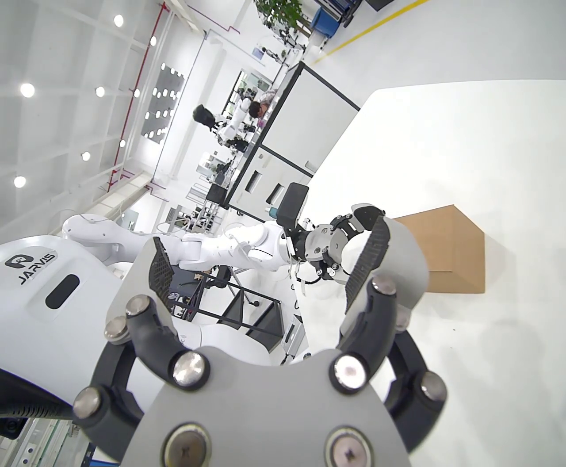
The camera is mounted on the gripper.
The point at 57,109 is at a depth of 14 ft.
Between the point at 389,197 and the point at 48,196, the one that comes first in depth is the point at 389,197.
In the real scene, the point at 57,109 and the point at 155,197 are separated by 9 ft, point to point.
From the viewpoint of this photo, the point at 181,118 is 19 ft away.
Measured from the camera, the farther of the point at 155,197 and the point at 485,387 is the point at 155,197.
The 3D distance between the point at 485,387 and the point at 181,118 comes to 23 ft.
